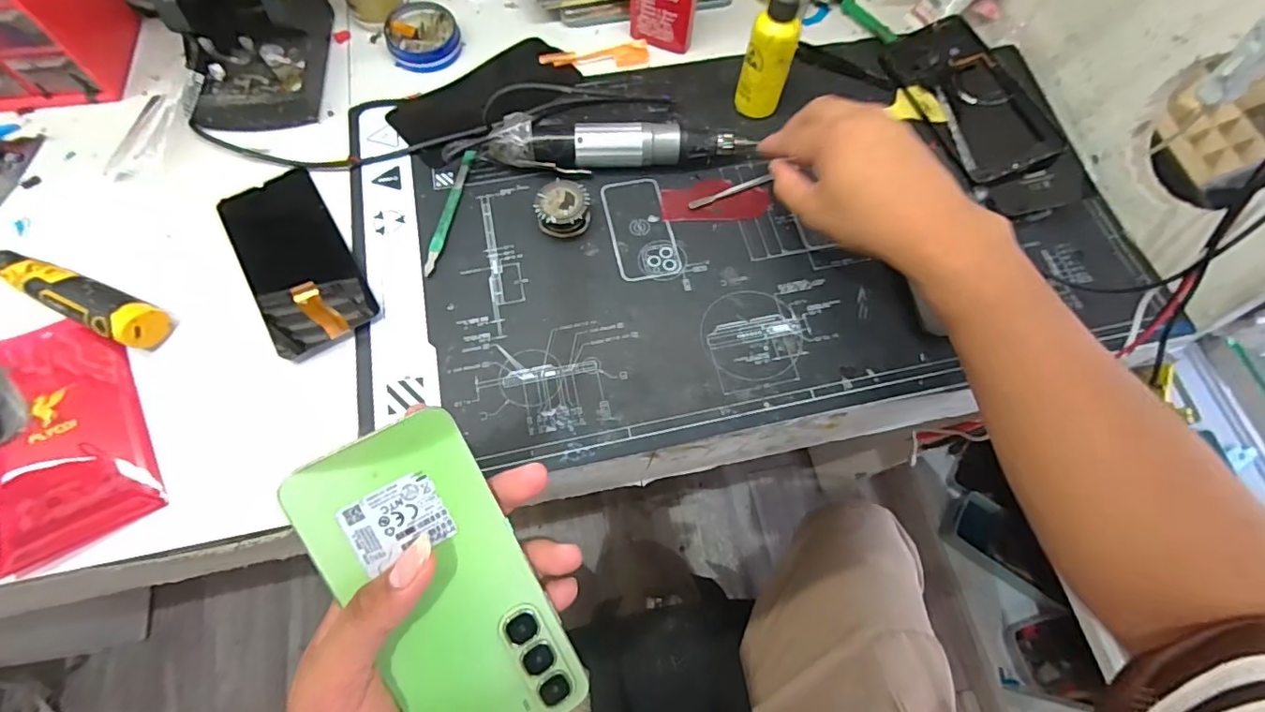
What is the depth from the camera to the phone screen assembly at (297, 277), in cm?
38.1
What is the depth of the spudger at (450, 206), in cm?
42.1
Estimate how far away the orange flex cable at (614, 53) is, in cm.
48.6
